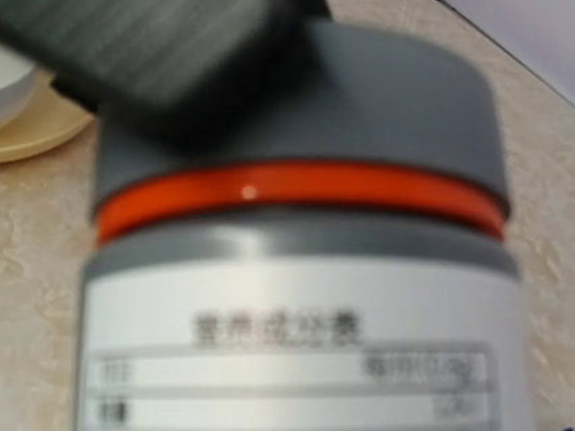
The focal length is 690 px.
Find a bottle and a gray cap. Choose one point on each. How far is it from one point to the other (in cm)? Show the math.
Bottle: at (302, 312), depth: about 5.3 cm
Gray cap: at (393, 99), depth: about 6.3 cm
Difference across the image: about 1.9 cm
Depth difference = 6.3 - 5.3 = 1.0 cm
Distance = sqrt(difference across the image^2 + depth difference^2) = sqrt(1.9^2 + 1.0^2) = 2.1 cm
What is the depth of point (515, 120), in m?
0.68
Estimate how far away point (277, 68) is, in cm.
6.2
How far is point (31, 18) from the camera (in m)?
0.06
